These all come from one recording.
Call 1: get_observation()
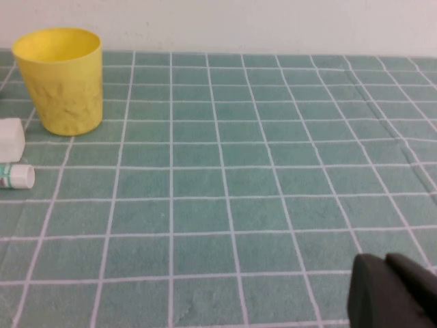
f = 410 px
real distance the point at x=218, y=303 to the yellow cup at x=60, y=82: 23.6 centimetres
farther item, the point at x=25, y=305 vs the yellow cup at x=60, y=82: the yellow cup at x=60, y=82
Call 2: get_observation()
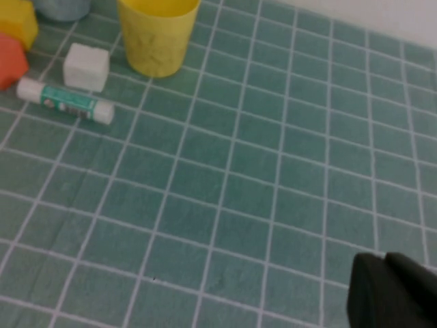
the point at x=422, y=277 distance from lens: 9.7 centimetres
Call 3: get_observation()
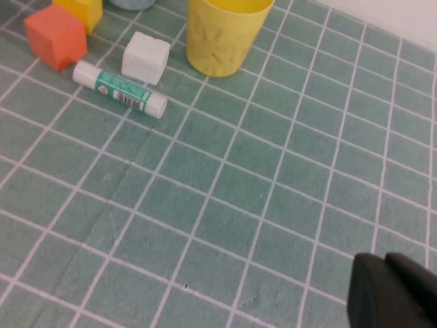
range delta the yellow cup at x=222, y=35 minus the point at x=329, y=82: -9.9 centimetres
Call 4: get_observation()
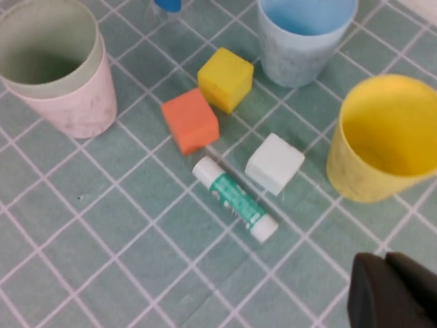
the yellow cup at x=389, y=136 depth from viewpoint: 35.9 centimetres
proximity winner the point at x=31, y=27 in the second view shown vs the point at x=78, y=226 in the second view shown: the point at x=78, y=226 in the second view shown
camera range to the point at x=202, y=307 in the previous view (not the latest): 30.1 centimetres
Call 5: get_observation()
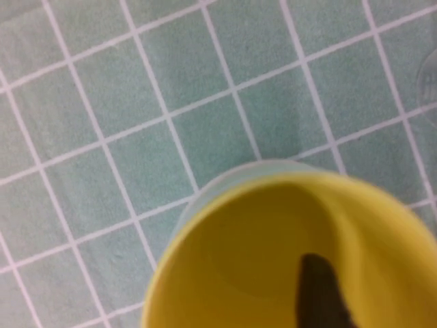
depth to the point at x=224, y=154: 24.9 centimetres
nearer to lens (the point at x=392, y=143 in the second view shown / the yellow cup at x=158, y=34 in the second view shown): the yellow cup at x=158, y=34 in the second view shown
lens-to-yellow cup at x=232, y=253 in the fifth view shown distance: 24.4 centimetres
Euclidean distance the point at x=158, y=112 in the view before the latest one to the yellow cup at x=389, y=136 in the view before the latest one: 20.9 centimetres
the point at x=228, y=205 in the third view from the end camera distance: 35.1 centimetres
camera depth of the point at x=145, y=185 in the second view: 37.1 centimetres
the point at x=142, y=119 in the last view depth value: 24.9 centimetres
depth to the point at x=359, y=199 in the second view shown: 41.5 centimetres
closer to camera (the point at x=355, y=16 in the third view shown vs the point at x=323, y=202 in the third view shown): the point at x=323, y=202 in the third view shown
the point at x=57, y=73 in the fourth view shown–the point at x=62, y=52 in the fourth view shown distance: 2.2 centimetres
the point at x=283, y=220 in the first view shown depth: 35.4 centimetres
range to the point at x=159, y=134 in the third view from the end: 37.4 centimetres
